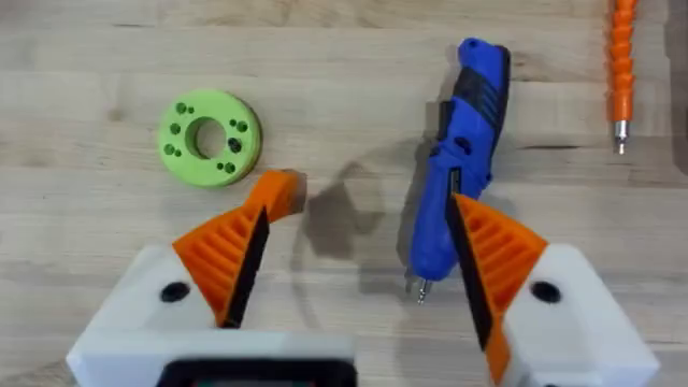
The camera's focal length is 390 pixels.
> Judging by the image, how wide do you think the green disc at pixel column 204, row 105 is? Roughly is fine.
The breadth of the green disc at pixel column 204, row 105 is about 9 cm.
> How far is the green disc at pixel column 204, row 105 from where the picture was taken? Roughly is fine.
From where the picture was taken, the green disc at pixel column 204, row 105 is about 35 cm away.
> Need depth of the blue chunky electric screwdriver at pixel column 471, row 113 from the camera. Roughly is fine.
From the lens, the blue chunky electric screwdriver at pixel column 471, row 113 is about 32 cm away.
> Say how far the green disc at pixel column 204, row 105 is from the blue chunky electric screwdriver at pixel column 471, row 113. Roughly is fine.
The blue chunky electric screwdriver at pixel column 471, row 113 lies at a distance from the green disc at pixel column 204, row 105 of about 23 cm.
